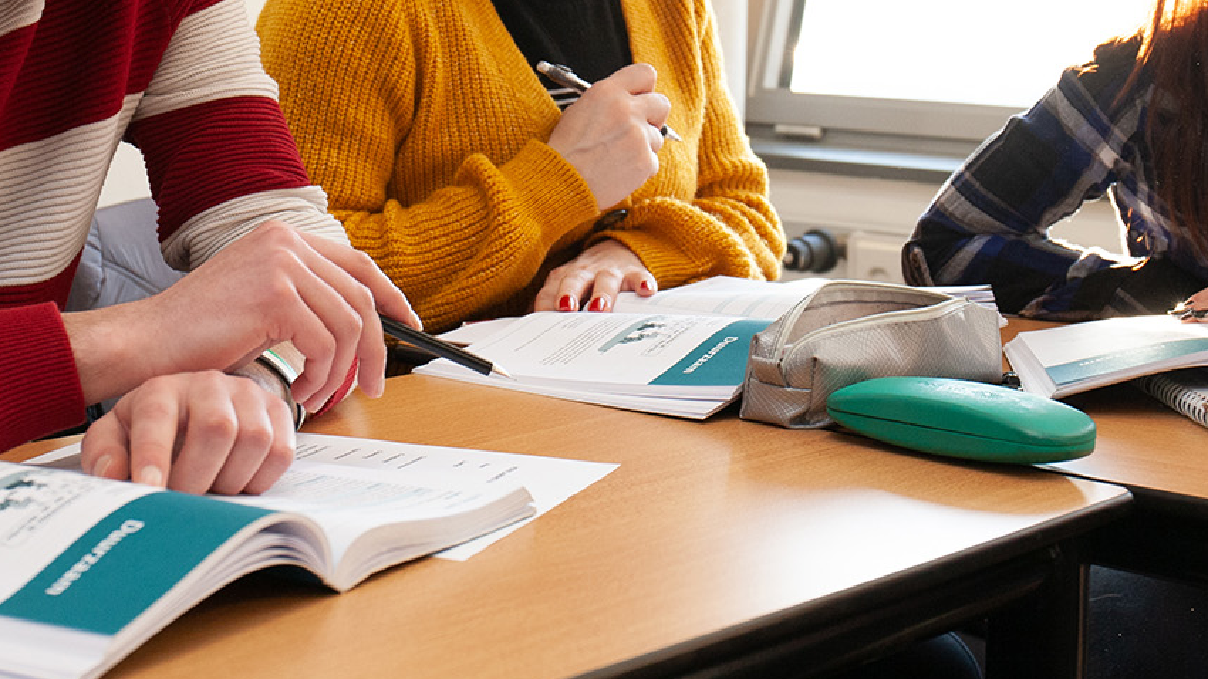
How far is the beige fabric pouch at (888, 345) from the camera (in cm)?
118.5
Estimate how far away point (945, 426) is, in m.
1.064
